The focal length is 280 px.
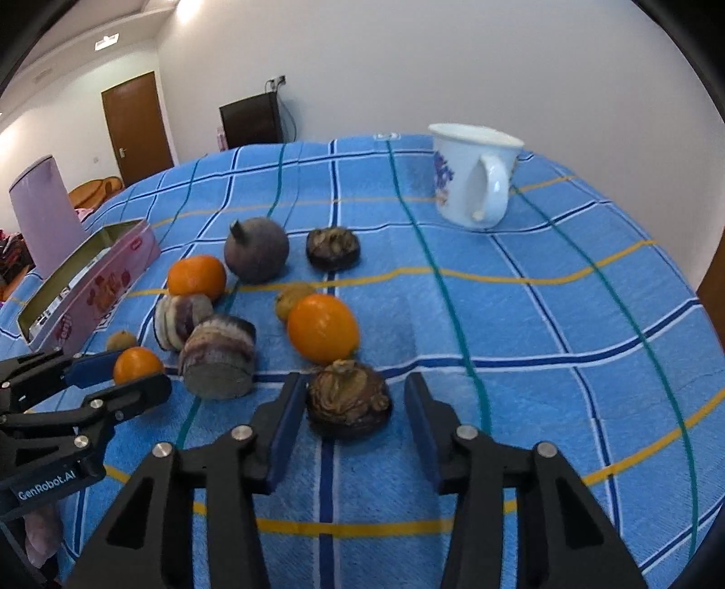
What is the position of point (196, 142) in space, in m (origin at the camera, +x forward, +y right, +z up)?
(2.481, -1.885, 2.010)

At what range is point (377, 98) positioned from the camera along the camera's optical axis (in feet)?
3.561

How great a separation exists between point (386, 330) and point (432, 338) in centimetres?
2.8

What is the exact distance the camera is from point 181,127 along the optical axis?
8.316 ft

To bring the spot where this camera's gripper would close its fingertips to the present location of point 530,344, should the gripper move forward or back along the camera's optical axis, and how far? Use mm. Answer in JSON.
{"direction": "forward", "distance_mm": 19}

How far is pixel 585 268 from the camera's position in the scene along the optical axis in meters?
0.177

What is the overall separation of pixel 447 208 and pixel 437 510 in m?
0.261

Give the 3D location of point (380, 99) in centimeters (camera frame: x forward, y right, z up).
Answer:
(108.5, 12.9, 104.4)

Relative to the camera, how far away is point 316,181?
333 mm

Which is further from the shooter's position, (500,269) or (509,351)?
(500,269)

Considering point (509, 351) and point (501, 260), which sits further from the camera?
point (501, 260)

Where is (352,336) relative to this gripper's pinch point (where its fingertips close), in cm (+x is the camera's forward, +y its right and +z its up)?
(0.9, -0.2, 2.3)

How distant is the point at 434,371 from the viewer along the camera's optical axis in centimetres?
13.1

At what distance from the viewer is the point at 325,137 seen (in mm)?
1442

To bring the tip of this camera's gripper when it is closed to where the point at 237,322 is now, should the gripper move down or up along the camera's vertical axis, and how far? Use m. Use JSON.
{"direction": "up", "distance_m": 0.030}

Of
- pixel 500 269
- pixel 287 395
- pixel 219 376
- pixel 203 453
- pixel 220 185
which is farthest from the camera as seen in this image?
pixel 220 185

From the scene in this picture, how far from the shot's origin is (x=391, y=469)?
0.349ft

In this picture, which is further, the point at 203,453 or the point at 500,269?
the point at 500,269

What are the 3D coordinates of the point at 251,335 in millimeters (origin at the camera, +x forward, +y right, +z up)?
(143, -56, -14)

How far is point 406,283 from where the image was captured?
184 millimetres

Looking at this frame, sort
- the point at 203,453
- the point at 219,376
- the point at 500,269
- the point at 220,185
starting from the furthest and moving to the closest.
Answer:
the point at 220,185 → the point at 500,269 → the point at 219,376 → the point at 203,453

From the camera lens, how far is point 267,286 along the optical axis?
20.4 centimetres

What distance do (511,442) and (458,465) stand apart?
5.7 centimetres

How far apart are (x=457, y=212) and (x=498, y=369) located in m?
0.177

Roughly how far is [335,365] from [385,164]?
297 millimetres

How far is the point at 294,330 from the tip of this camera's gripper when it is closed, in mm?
44

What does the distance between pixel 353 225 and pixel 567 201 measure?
0.247 meters
